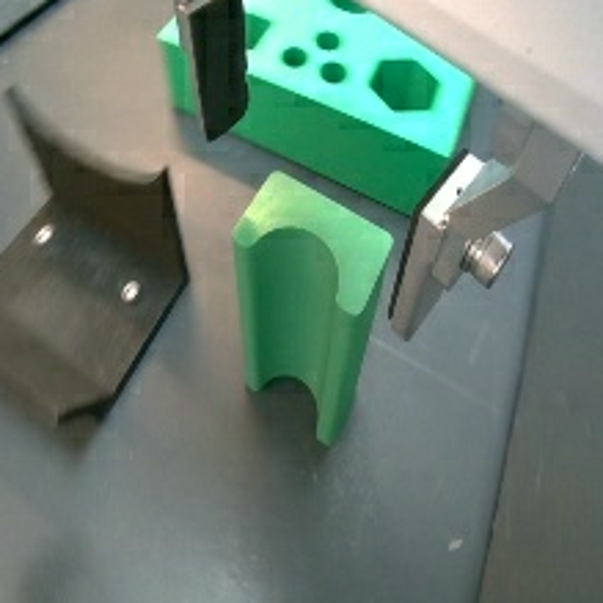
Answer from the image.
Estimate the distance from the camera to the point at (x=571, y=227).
~29.5 cm
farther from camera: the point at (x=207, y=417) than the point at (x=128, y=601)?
yes
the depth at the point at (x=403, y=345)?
~27.2 cm
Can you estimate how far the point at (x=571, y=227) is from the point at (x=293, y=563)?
~24.5 cm
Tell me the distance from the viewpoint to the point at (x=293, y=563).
~21.6 cm
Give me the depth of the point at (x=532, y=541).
~20.3 cm
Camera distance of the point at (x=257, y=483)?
~23.2 cm
